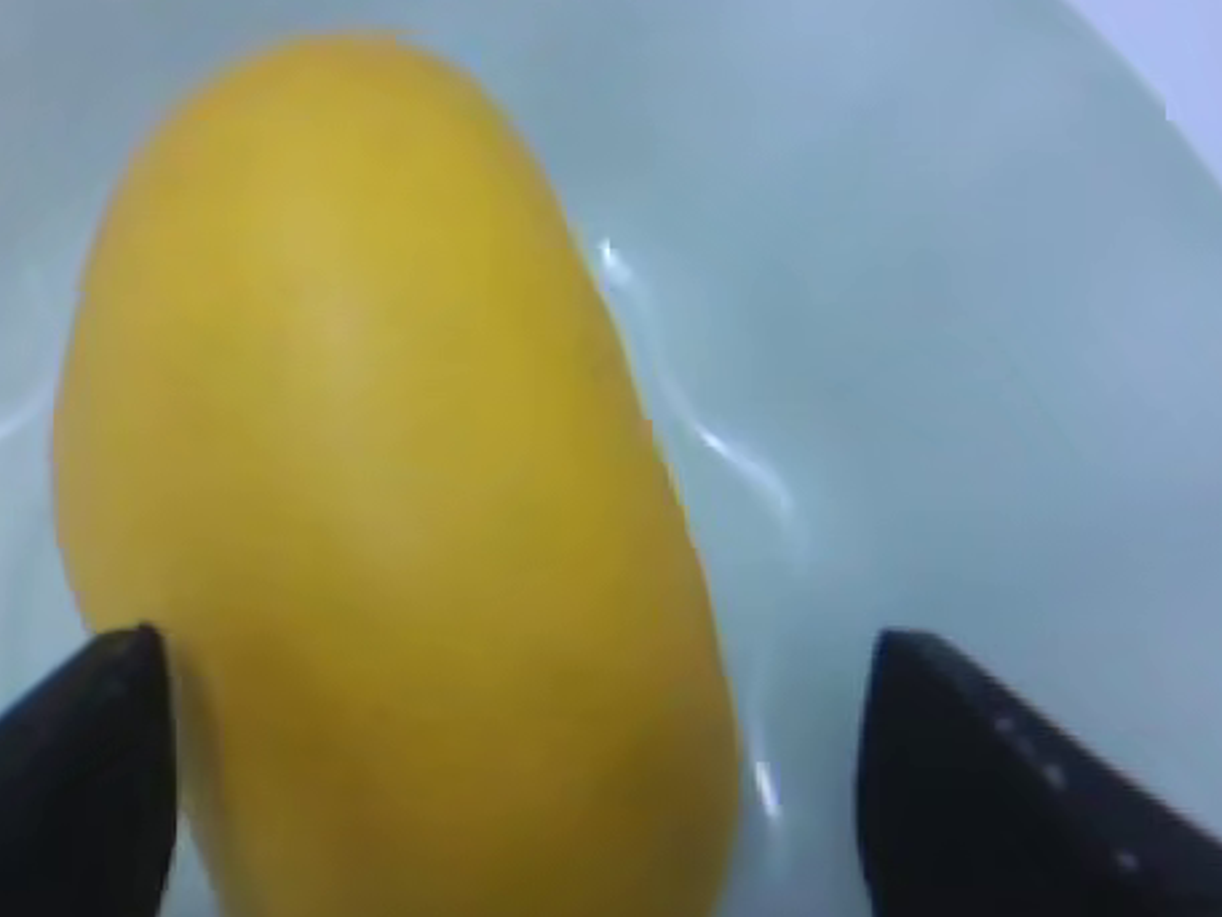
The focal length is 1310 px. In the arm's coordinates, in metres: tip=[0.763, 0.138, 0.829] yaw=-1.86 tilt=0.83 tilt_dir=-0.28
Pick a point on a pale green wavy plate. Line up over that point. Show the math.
Pale green wavy plate: at (961, 260)
Where the gripper would land: (506, 719)
Offset right in the image ~ 0.053 m
Offset up in the image ~ 0.056 m
Image right, in the arm's axes = (cos(yaw), sin(yaw)) = (cos(-1.86), sin(-1.86)) = (-0.285, -0.958)
Image up, in the arm's axes = (-sin(yaw), cos(yaw)) = (0.958, -0.285)
Move = offset right * image right + offset up * image up = 0.053 * (-0.285, -0.958) + 0.056 * (0.958, -0.285) = (0.039, -0.067) m
New position = tip + move = (0.763, 0.138) + (0.039, -0.067) = (0.802, 0.071) m
Length of the move = sqrt(0.039**2 + (-0.067)**2) = 0.078 m
Already lined up (within 0.02 m)? 0.078 >= 0.02, so no
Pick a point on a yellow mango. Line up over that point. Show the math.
Yellow mango: at (391, 528)
Where the gripper would land: (506, 719)
Offset right in the image ~ -0.010 m
Offset up in the image ~ 0.013 m
Image right, in the arm's axes = (cos(yaw), sin(yaw)) = (cos(-1.86), sin(-1.86)) = (-0.285, -0.958)
Image up, in the arm's axes = (-sin(yaw), cos(yaw)) = (0.958, -0.285)
Move = offset right * image right + offset up * image up = -0.010 * (-0.285, -0.958) + 0.013 * (0.958, -0.285) = (0.015, 0.006) m
New position = tip + move = (0.763, 0.138) + (0.015, 0.006) = (0.778, 0.144) m
Length of the move = sqrt(0.015**2 + 0.006**2) = 0.016 m
Already lined up (within 0.02 m)? 0.016 < 0.02, so yes
